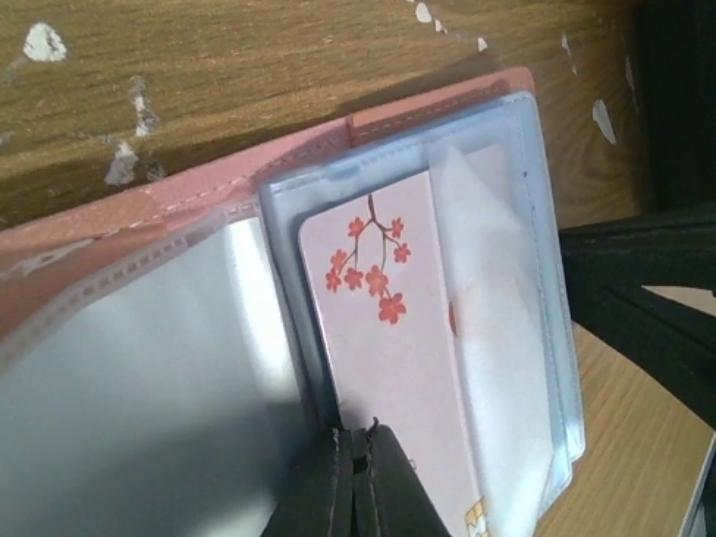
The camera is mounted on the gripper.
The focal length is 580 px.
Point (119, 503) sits 7 cm from the camera.
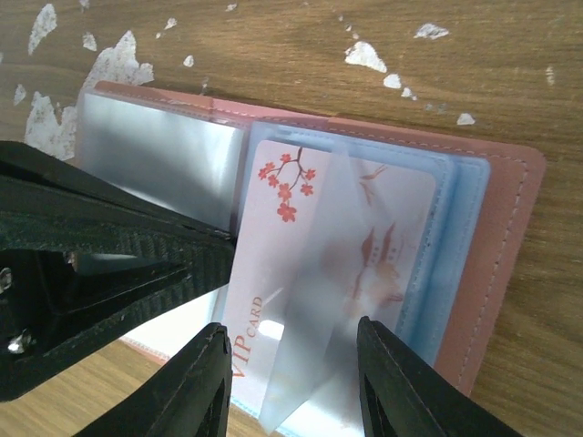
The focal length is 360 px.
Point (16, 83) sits 18 cm from the camera.
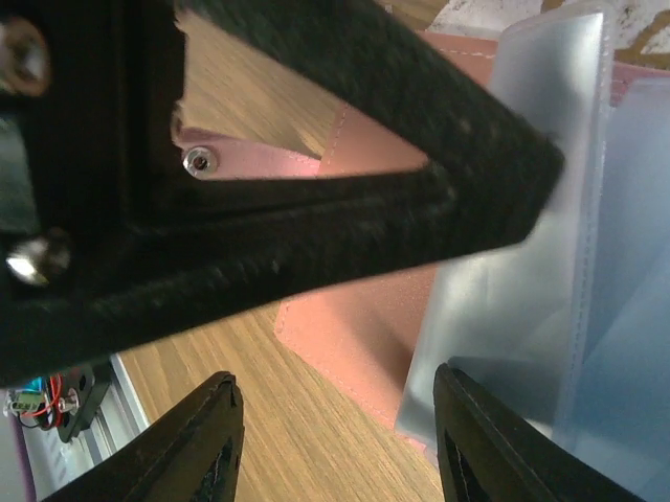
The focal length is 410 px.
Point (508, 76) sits 8 cm from the camera.
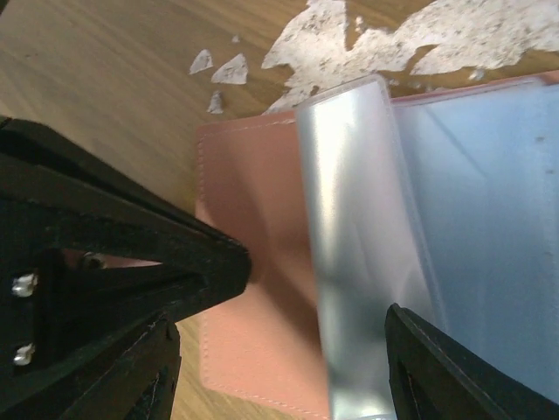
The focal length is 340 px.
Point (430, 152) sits 9 cm from the camera.
